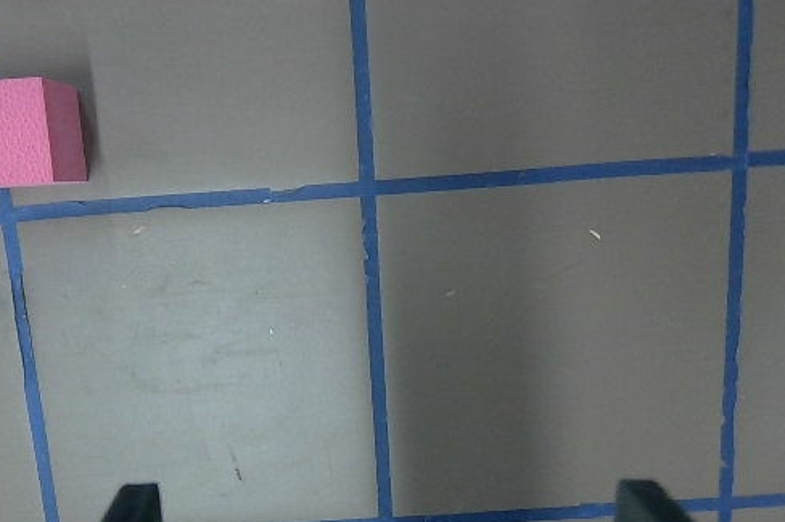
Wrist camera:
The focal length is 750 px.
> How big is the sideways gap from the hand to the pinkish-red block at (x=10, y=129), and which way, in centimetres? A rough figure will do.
20 centimetres left.
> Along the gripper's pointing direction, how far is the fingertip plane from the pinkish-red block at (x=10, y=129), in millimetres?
291 millimetres.
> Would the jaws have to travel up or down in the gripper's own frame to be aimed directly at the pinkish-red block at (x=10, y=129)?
Up.
